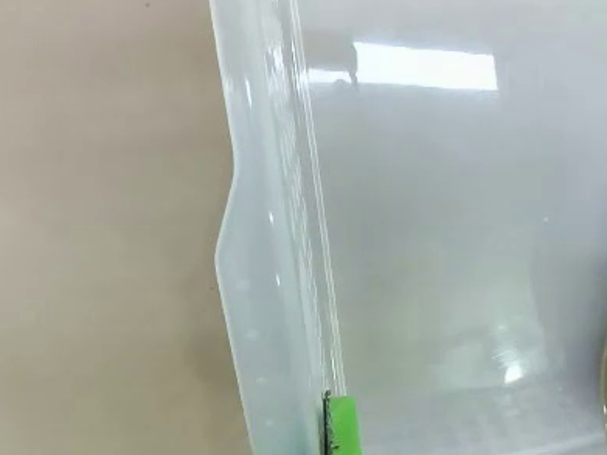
1. Checking: how far is the surface at x=340, y=132 from my camera right now? [millimetres] Reply in plain English.
The surface at x=340, y=132 is at a depth of 170mm.
2. depth check: the surface at x=492, y=393 vs the surface at x=391, y=117, which is farther
Reply in plain English.
Given the surface at x=492, y=393 and the surface at x=391, y=117, the farther one from the lens is the surface at x=492, y=393.
3. Find the depth of the surface at x=340, y=357. [millimetres] Reply in plain English.
Seen from the camera, the surface at x=340, y=357 lies at a depth of 192mm.
